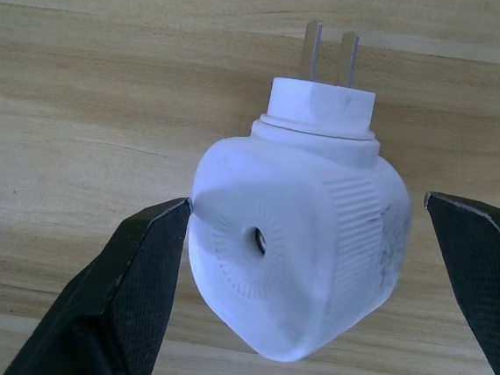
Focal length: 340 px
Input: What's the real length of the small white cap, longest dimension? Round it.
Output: 3 cm
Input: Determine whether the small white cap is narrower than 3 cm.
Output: Yes
